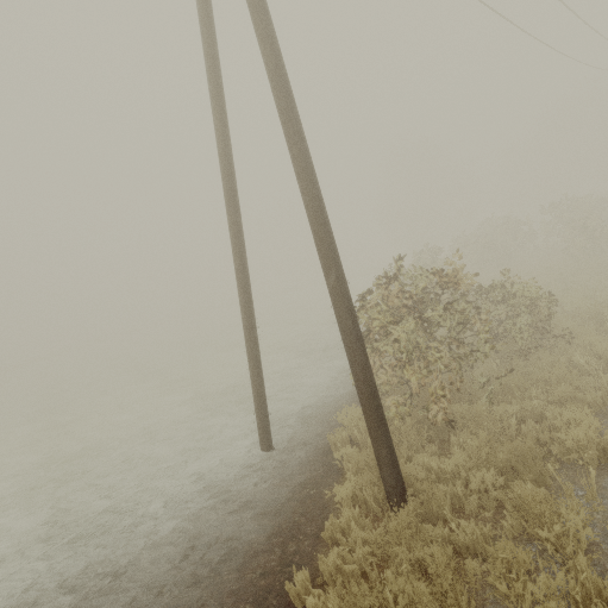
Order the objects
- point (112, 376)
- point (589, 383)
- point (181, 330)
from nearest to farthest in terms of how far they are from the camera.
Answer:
point (589, 383)
point (112, 376)
point (181, 330)

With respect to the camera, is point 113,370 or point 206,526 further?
point 113,370

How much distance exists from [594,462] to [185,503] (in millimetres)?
6544

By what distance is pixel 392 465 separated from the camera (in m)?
5.02

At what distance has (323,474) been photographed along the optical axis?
6.67 m

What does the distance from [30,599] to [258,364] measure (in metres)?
4.98

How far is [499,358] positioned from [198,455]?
25.3 ft

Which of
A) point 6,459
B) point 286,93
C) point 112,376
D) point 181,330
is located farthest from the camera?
point 181,330

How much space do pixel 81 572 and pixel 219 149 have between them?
7074 mm

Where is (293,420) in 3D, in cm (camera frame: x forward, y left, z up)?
(959, 29, -300)

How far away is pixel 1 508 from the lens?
897 cm

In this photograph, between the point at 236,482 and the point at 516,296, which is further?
the point at 516,296

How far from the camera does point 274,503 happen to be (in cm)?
617

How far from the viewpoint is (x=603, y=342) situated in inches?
325

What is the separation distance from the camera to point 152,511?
6993 millimetres

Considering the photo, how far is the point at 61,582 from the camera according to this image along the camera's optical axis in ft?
18.3

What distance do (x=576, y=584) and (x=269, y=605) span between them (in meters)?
3.12

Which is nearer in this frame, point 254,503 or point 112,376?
point 254,503

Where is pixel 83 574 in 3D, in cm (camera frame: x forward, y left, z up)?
(564, 343, -421)

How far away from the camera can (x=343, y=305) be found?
4934 millimetres

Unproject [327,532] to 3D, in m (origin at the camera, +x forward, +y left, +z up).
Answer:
(5.03, -0.32, -3.11)

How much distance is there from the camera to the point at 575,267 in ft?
57.3
